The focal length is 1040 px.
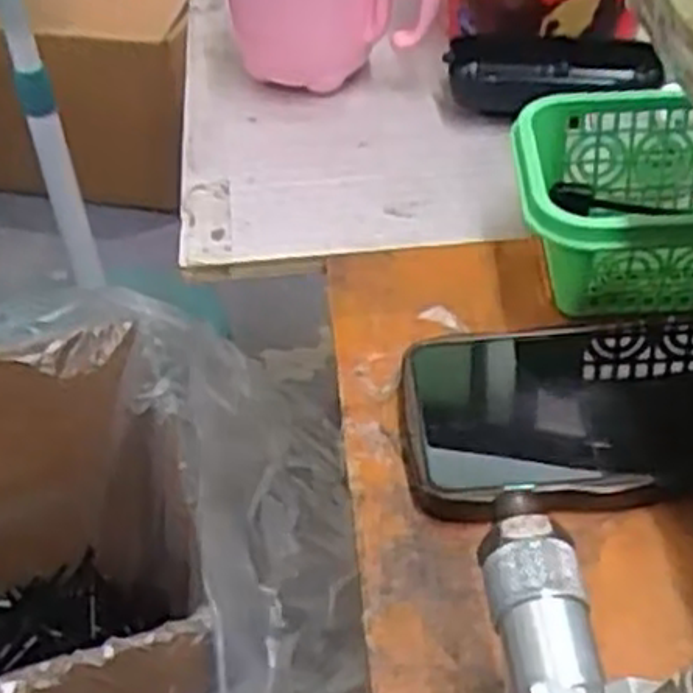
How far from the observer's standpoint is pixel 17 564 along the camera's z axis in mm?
946

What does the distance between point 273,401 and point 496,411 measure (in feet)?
1.425

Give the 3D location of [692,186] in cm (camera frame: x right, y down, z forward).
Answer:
(15.0, -7.0, 44.7)

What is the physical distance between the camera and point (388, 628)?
321mm

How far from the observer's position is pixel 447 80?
54.9cm

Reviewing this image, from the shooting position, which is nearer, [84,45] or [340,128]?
[340,128]

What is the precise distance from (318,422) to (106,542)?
0.888 feet

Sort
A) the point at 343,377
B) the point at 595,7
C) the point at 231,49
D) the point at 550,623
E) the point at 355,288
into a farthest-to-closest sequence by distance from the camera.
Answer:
the point at 231,49 → the point at 595,7 → the point at 355,288 → the point at 343,377 → the point at 550,623

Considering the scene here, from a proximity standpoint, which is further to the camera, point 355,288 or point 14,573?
point 14,573

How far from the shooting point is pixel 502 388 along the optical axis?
0.416 m

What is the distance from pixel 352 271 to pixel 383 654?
0.185m

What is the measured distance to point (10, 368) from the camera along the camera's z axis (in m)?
0.845

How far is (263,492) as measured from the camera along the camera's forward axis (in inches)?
24.36

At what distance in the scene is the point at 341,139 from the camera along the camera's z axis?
531mm

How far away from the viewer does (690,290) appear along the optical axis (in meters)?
0.401

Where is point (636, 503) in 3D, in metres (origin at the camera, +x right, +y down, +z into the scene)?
(0.097, 0.053, 0.346)

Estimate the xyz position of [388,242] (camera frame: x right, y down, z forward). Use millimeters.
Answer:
(19, -47, 464)

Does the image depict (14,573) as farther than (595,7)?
Yes

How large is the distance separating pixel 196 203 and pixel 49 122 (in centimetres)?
78.0

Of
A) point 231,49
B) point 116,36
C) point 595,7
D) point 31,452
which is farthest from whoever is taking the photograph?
point 116,36

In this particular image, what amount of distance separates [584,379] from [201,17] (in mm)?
346

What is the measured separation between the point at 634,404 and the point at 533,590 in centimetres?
20.6

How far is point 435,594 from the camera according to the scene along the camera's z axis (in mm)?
329
